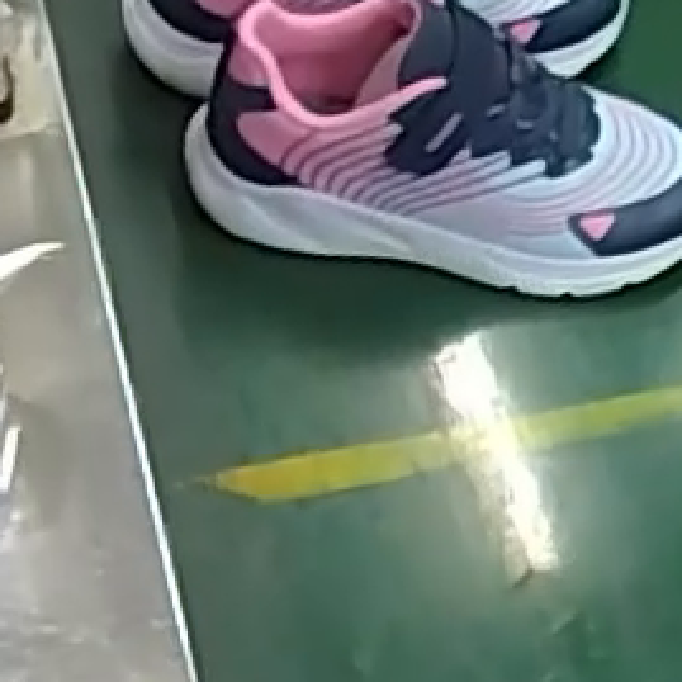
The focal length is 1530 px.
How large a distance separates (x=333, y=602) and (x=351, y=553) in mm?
24

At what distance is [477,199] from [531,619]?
18.7cm

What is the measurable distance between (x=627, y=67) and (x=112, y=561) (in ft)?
1.245

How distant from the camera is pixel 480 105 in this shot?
2.150 ft

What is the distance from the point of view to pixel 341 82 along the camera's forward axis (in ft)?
2.329

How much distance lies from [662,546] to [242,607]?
178mm

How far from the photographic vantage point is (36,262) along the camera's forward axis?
2.160ft

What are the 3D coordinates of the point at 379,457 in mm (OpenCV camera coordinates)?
(16, 49, 645)

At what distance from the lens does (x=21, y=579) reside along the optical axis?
0.575 metres

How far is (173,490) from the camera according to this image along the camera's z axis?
2.076 ft

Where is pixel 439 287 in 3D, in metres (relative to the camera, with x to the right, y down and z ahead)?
(0.046, -0.025, 0.718)

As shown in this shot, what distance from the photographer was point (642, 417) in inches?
26.18

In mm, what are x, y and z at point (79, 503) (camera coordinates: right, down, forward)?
(-101, 63, 596)

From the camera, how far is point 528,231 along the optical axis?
681mm

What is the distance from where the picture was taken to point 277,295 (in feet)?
2.403

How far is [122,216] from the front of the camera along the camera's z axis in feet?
2.428

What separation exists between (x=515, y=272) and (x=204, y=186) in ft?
0.481
